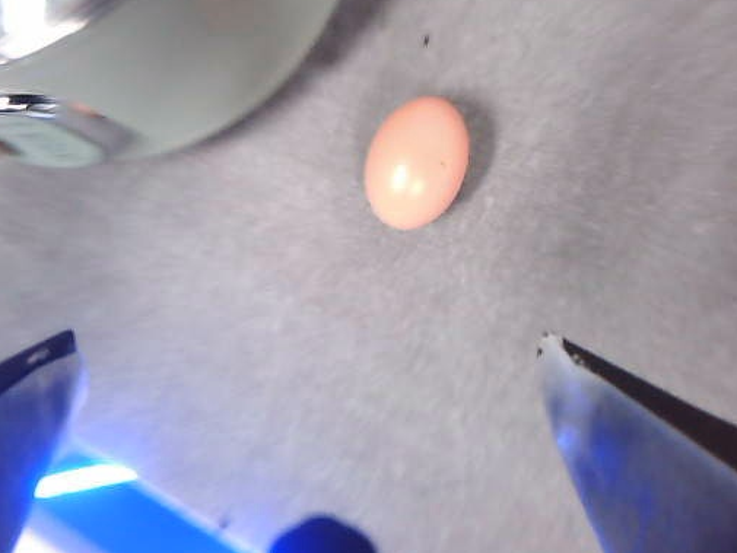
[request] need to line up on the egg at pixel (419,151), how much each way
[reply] Right by 4.5cm, then up by 0.1cm.
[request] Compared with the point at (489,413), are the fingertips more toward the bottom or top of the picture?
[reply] Top.
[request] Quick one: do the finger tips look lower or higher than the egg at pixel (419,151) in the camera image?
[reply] Lower.
